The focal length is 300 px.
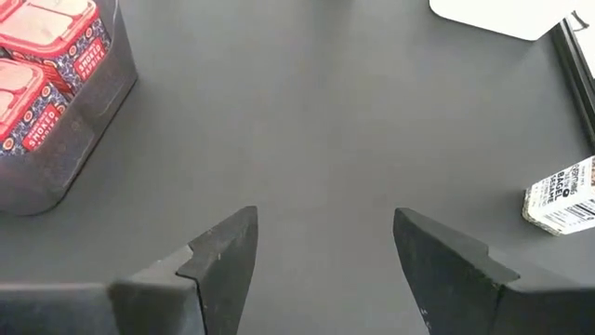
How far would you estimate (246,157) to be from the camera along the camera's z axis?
29.6cm

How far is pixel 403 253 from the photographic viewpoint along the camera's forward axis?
0.097 metres

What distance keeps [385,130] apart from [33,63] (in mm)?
319

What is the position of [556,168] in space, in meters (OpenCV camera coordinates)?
(0.303, 0.000, 0.352)

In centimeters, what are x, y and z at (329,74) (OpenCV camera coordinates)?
(3.7, -11.3, 36.5)

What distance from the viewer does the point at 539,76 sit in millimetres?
427

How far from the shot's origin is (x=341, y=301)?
248 mm

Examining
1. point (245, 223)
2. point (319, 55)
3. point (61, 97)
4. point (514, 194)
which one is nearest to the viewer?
point (245, 223)

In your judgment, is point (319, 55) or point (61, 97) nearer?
point (61, 97)

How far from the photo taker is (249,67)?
1.153ft

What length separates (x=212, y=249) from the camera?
74 millimetres

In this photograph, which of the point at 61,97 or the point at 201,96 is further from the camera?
the point at 201,96

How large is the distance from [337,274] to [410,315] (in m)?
0.069

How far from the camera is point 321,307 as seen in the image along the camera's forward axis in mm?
244

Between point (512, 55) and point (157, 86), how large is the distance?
0.486 metres

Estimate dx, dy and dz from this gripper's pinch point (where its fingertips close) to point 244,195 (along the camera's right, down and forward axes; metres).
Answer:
(-0.060, 0.006, 0.169)

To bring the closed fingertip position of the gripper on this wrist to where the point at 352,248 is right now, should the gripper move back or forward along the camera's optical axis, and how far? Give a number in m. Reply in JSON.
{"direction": "forward", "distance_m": 0.161}

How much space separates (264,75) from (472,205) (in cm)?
26.5

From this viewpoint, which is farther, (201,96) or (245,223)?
(201,96)

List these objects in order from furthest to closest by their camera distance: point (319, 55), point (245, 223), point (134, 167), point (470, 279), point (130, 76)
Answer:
point (319, 55) > point (130, 76) > point (134, 167) > point (245, 223) > point (470, 279)

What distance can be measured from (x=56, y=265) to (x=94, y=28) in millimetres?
192

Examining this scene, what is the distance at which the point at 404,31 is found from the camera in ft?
1.403

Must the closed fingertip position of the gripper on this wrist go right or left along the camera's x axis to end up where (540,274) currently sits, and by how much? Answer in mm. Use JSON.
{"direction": "right", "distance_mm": 39}

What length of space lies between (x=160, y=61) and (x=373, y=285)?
0.318 m

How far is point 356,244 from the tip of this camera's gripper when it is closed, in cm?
17.6

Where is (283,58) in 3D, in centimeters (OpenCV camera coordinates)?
(-1.9, -13.4, 36.6)

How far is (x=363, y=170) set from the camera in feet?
1.017
